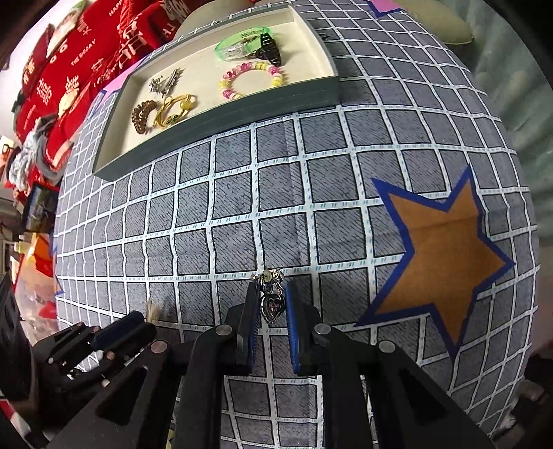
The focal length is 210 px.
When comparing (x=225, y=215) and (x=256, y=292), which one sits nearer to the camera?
(x=256, y=292)

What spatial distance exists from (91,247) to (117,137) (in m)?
0.16

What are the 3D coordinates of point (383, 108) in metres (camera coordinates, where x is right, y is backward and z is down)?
(0.098, -0.142, -0.111)

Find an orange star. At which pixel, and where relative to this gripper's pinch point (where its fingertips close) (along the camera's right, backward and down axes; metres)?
(446, 248), offset (0.127, 0.012, -0.027)

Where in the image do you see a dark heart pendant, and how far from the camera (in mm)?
[272, 306], 111 mm

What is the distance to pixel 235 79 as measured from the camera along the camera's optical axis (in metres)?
0.18

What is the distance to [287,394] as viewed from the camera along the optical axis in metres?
0.13

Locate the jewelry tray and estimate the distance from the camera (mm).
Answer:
[241,111], 153 mm

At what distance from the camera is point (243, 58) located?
0.619 ft

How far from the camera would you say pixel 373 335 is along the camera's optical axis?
123 mm

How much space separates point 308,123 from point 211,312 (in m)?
0.17

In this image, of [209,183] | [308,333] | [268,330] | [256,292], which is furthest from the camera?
[209,183]

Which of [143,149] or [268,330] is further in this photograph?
[143,149]

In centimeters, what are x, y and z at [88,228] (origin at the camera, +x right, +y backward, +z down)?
(-26.5, -22.4, -1.1)

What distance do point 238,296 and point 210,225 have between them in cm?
6.0

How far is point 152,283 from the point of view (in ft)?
0.58

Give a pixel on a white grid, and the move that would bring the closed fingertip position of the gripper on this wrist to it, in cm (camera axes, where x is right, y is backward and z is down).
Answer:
(241, 213), offset (-2.3, -3.0, -5.3)

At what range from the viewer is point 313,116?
0.16m

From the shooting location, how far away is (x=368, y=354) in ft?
0.21

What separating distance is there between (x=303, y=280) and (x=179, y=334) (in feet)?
0.39

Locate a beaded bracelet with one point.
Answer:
(252, 77)

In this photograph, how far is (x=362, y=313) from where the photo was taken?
12.8cm
